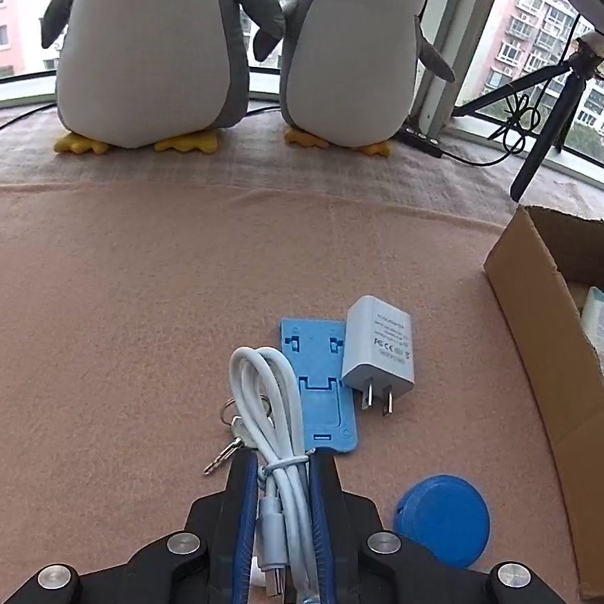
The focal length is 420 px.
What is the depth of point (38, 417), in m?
0.186
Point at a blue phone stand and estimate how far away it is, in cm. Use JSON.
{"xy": [318, 377], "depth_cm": 21.6}
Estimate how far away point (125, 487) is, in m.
0.176
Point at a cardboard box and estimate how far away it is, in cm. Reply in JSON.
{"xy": [554, 377], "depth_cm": 21.2}
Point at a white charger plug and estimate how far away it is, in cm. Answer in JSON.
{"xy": [378, 353], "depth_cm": 20.3}
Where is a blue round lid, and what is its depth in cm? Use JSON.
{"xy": [444, 518], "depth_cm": 17.5}
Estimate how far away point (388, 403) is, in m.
0.205
